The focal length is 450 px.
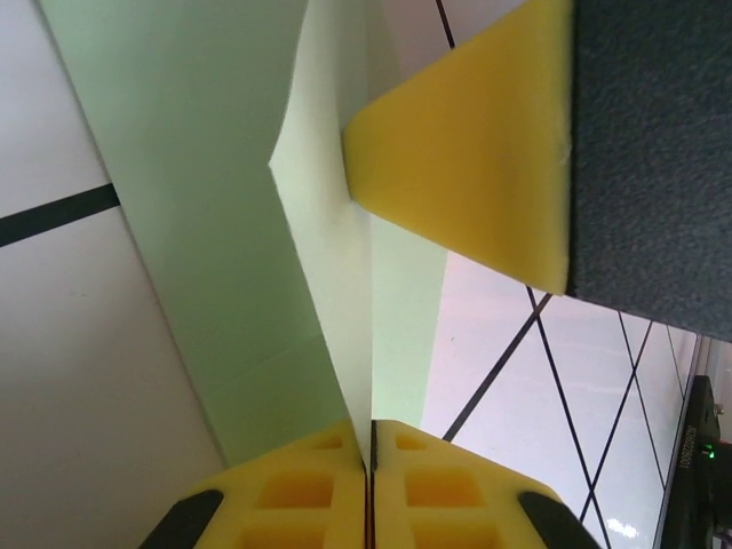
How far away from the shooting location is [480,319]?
0.16 m

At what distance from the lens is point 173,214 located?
0.09m

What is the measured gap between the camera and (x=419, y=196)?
6.8cm

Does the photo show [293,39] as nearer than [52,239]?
No

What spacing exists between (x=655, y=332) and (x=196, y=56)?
1.181ft

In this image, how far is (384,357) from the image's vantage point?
0.12 meters

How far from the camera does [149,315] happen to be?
82mm

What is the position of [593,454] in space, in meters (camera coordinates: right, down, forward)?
(0.115, 0.089, 0.226)

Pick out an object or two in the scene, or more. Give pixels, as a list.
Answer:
- sheet (332, 286)

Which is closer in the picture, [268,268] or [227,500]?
[227,500]

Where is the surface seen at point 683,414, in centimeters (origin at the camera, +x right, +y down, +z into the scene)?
(26.9, 11.6, 37.7)

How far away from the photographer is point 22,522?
6.7 cm

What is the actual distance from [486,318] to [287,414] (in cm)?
9.0

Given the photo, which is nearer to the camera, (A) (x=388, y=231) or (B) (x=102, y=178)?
(B) (x=102, y=178)

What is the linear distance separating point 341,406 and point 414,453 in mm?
39

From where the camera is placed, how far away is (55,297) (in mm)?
72

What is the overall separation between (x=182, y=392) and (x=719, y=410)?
0.52 meters

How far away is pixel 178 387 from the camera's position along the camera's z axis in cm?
8.5
